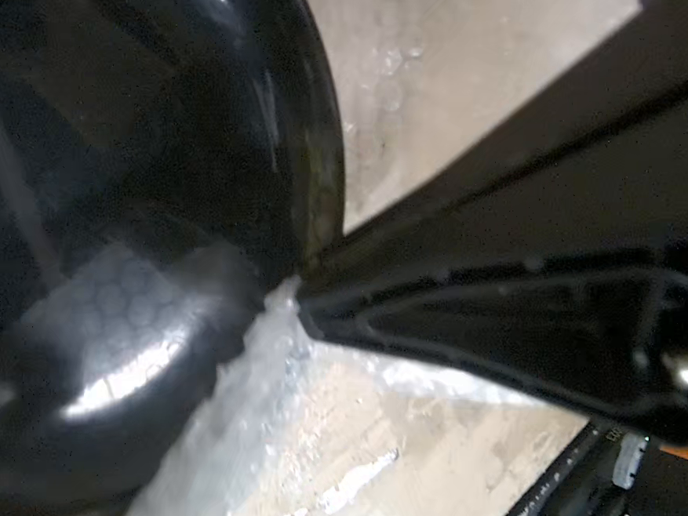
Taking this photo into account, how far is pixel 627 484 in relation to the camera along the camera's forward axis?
376mm

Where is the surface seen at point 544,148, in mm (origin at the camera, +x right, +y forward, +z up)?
(30, 88, 15)

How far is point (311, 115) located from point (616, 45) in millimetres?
82

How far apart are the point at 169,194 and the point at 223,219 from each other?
0.056 ft

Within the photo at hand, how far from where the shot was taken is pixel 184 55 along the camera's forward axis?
0.13 metres

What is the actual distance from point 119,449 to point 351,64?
127mm

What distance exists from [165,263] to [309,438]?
0.271 ft

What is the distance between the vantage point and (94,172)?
0.392ft

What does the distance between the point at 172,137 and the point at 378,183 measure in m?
0.08

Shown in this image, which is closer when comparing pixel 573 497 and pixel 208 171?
pixel 208 171

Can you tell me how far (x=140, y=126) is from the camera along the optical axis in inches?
4.96

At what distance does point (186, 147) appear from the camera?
0.14m

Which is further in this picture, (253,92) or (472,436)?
(472,436)

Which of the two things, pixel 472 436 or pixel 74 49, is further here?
pixel 472 436

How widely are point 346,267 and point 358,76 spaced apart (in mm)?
93

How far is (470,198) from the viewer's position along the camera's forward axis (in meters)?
0.09

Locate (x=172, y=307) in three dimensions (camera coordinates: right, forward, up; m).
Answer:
(-0.046, 0.136, -0.013)

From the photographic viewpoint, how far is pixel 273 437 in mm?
168

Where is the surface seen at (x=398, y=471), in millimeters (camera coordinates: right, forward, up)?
(21, 220, -84)

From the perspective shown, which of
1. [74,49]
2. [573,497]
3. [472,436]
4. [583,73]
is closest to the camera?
[583,73]

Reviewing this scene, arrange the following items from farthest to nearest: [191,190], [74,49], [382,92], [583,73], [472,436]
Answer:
[472,436] → [382,92] → [191,190] → [74,49] → [583,73]

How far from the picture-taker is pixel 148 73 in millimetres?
126

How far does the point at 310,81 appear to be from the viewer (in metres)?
0.15
